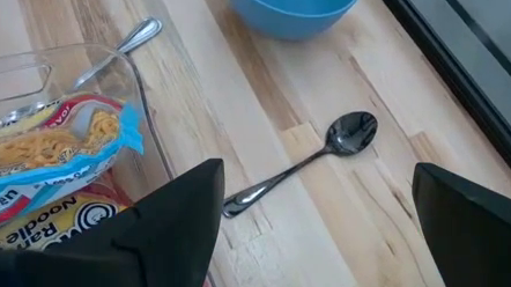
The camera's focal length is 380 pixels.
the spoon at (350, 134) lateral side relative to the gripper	right
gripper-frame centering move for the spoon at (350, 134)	5.1 centimetres to the right / 9.0 centimetres down
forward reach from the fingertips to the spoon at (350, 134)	23.3 centimetres
